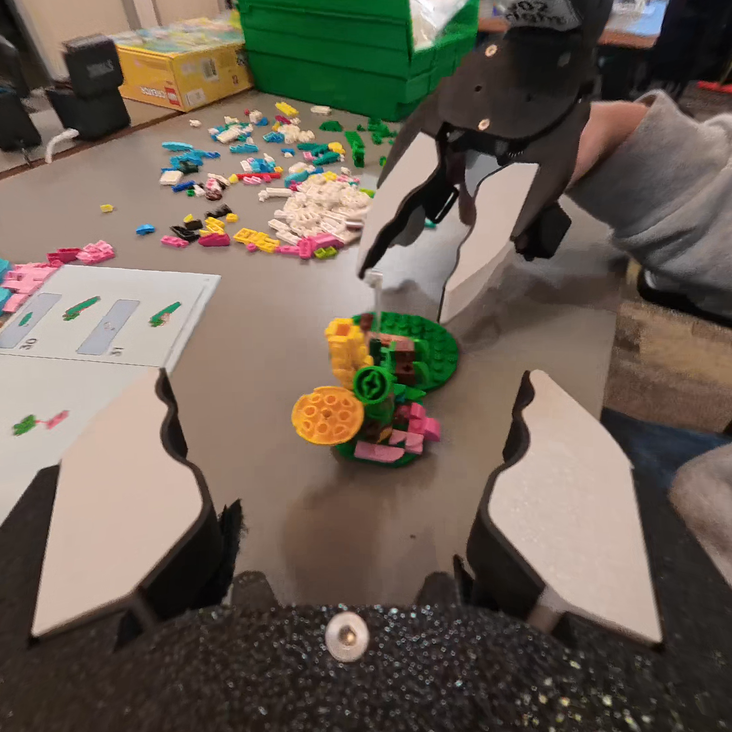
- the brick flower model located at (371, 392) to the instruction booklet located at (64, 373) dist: 0.189 metres
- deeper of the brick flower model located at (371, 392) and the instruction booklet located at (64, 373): the instruction booklet
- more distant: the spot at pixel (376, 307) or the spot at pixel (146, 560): the spot at pixel (376, 307)
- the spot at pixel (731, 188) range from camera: 0.239 metres
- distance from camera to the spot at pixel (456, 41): 0.537 metres
